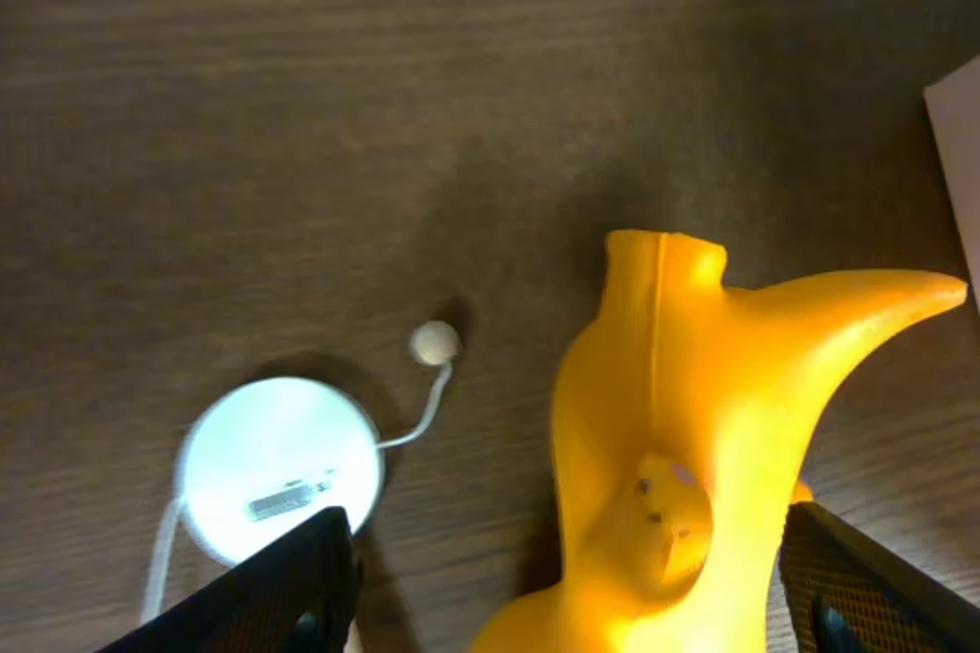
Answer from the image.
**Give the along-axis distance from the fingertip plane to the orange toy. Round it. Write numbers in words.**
three centimetres

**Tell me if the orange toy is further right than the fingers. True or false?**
true

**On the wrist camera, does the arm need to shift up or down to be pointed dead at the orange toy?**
up

